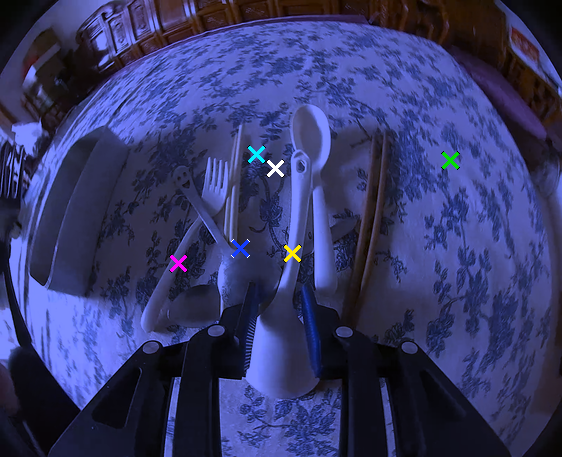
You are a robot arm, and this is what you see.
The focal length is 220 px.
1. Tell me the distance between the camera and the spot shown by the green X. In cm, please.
15.2 cm.
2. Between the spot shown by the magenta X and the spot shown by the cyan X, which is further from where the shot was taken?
The spot shown by the cyan X.
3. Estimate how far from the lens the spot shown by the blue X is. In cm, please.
15.3 cm.
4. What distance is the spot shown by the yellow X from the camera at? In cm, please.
13.4 cm.
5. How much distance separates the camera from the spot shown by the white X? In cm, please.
17.1 cm.
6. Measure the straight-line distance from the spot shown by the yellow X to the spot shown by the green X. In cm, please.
18.0 cm.
